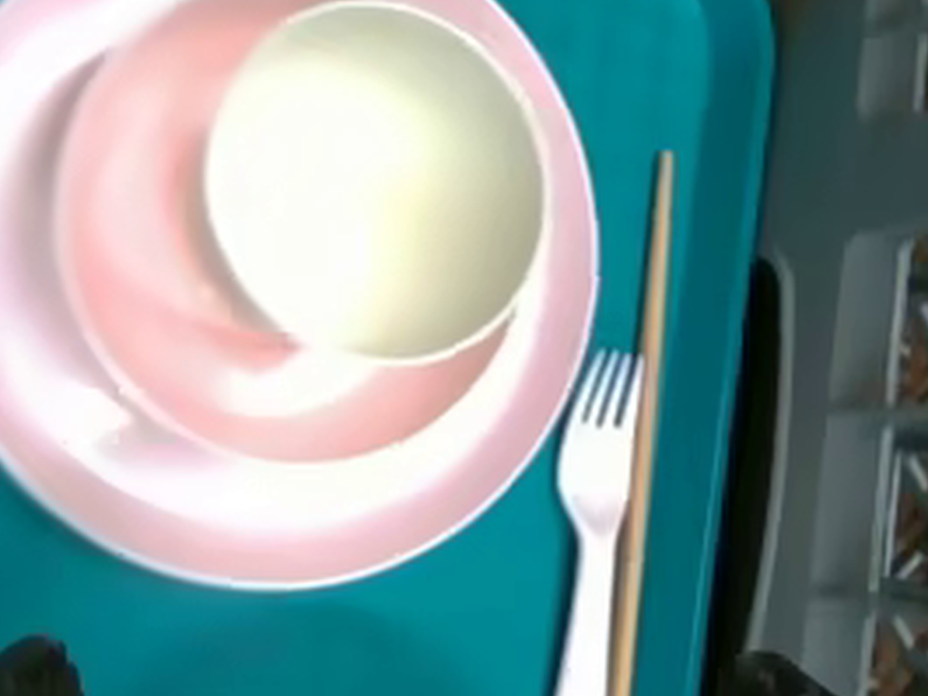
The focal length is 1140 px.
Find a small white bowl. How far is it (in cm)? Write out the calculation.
Pixel: (372, 173)
Opposite edges: (374, 1), (374, 354)
Apparent span = 354 - 1 = 353 px
Actual span ≈ 7.6 cm
Depth = focal length · actual span / apparent span = 1140 · 7.6 / 353 = 24.5 cm
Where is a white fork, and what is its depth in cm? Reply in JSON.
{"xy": [579, 641], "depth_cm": 34.2}
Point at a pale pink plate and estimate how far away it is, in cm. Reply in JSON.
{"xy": [36, 327], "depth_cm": 29.1}
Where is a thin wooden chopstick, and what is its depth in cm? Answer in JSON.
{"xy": [646, 431], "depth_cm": 35.8}
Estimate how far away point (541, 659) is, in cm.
34.4
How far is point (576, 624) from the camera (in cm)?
34.2
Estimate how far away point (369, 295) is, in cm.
25.1
